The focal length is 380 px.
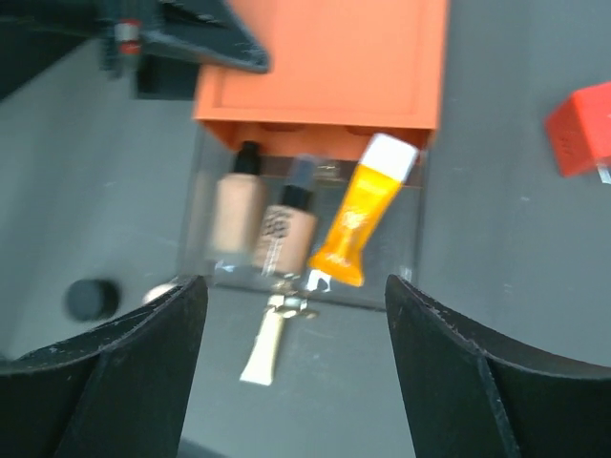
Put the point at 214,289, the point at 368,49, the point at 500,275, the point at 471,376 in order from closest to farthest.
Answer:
the point at 471,376 → the point at 368,49 → the point at 500,275 → the point at 214,289

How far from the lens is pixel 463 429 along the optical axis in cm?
7.8

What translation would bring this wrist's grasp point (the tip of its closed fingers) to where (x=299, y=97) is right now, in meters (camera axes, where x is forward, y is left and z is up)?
(0.103, 0.000, 0.111)

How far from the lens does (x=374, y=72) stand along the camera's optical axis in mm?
246

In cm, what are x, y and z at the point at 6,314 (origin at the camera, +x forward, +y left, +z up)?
(43.8, 35.5, -9.7)

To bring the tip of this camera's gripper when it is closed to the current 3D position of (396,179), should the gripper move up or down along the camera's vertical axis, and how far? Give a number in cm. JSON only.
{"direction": "up", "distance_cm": 6.0}

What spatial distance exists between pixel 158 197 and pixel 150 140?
70 mm

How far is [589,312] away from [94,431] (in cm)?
39.3

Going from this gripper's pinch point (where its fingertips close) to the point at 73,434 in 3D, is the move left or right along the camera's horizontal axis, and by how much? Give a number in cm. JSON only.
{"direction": "left", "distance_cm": 3.5}

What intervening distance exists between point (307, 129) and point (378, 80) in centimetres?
8.7

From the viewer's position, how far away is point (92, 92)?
463 mm

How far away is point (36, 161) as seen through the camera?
0.462m

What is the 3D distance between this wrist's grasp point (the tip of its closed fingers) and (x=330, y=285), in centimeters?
22.9

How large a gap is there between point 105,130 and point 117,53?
0.810ft

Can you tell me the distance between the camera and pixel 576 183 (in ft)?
1.135

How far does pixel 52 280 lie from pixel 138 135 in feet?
0.651

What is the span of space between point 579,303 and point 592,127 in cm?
15.3

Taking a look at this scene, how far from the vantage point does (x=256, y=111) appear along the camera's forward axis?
0.838ft

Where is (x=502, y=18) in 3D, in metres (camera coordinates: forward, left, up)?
(0.381, -0.204, 0.221)

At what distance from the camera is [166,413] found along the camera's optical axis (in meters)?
0.101

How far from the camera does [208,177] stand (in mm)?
417

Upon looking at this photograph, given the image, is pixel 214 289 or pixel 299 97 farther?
pixel 214 289

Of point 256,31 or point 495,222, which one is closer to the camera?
point 256,31

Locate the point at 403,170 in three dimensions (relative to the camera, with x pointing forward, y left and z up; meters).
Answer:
(0.284, -0.074, 0.047)

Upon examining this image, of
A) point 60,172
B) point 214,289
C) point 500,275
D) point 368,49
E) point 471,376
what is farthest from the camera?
point 60,172

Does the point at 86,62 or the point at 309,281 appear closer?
the point at 309,281

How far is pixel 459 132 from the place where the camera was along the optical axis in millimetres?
373
